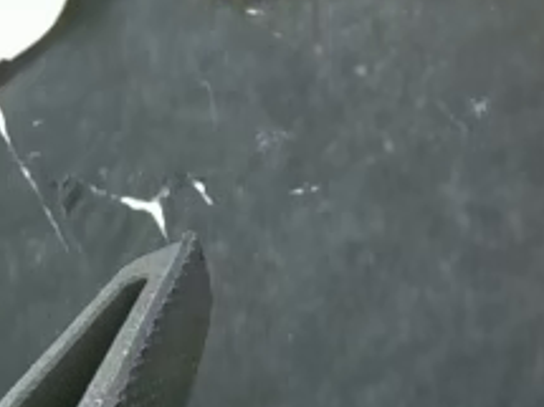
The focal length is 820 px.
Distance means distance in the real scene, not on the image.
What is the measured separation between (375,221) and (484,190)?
0.133 feet

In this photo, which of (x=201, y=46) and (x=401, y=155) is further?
(x=201, y=46)

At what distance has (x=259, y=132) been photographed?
0.340m

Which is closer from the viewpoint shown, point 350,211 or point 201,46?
point 350,211

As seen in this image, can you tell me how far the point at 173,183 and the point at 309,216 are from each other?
2.46 inches

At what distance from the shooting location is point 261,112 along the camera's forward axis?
1.135 feet

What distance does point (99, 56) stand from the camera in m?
0.398

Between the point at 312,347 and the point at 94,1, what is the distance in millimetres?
219

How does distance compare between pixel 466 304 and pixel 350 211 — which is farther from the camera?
pixel 350 211

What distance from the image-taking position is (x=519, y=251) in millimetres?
269

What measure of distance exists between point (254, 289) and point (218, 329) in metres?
0.019

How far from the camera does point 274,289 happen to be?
0.297m

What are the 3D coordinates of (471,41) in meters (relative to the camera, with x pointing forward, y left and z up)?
(0.327, -0.080, 0.064)

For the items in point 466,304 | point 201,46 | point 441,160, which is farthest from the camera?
point 201,46

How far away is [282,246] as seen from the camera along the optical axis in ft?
1.005

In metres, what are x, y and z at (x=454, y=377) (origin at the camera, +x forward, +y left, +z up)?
(0.253, -0.058, -0.055)

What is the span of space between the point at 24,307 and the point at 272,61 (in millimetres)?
138

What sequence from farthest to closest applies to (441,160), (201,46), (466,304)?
(201,46) > (441,160) > (466,304)

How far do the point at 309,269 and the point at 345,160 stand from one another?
47 mm

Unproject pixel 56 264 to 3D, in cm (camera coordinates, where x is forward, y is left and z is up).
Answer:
(34.0, 8.0, -2.5)

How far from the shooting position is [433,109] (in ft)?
1.033

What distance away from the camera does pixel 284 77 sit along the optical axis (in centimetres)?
35.2

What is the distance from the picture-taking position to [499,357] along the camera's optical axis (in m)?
0.251
